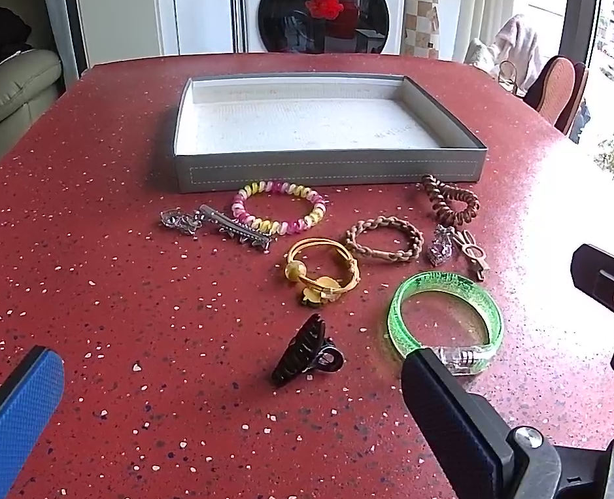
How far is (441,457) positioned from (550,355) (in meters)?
0.192

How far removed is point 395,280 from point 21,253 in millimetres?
282

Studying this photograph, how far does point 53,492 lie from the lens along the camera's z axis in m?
0.140

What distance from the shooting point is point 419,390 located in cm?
10.2

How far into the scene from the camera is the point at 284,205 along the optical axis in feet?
1.060

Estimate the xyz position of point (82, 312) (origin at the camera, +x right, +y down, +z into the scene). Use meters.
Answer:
(-0.140, 0.042, 0.225)

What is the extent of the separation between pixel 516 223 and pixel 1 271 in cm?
43.2

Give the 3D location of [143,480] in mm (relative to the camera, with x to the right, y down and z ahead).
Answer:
(-71, 110, 156)

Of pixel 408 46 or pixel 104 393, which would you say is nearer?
pixel 104 393

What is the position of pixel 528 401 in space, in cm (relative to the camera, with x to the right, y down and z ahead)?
(13.5, 8.9, 20.3)

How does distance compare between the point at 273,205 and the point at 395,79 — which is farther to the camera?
the point at 395,79

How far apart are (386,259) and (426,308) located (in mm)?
46

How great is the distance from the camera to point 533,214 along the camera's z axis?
1.129ft

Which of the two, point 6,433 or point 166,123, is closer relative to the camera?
point 6,433

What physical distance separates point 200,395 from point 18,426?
0.130m

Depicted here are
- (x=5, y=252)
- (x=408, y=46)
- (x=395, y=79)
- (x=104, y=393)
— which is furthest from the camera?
(x=408, y=46)

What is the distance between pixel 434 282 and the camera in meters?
0.260

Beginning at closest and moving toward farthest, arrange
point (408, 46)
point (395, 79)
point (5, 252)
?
point (5, 252), point (395, 79), point (408, 46)

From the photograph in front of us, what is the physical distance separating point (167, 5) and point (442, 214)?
1.304 m

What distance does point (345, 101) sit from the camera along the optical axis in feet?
1.623

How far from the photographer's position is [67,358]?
0.199 m

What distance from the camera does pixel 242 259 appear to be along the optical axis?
27.3 centimetres

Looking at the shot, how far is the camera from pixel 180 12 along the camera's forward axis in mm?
1264
